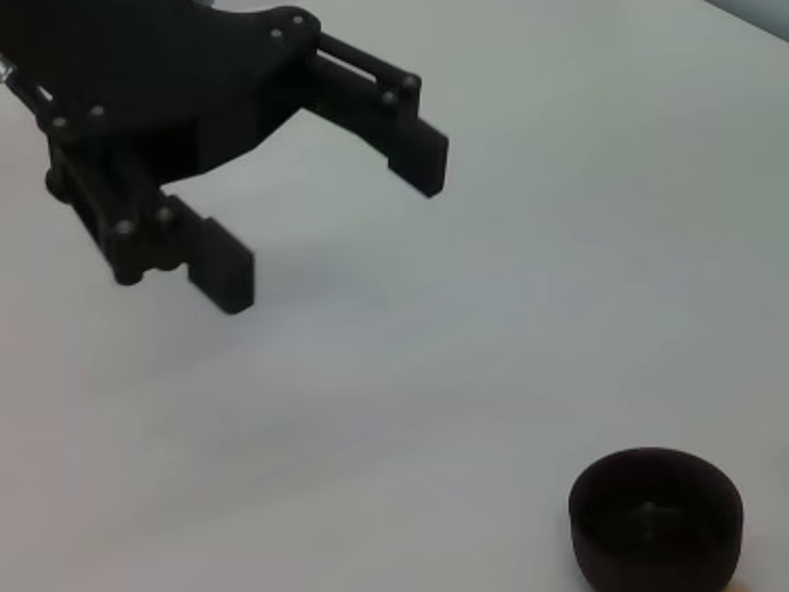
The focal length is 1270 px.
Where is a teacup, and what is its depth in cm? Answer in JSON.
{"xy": [657, 525], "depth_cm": 39.3}
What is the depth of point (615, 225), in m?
0.584
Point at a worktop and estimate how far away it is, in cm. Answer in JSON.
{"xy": [483, 305], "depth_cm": 52.4}
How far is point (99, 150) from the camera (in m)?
0.344
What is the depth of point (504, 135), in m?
0.676
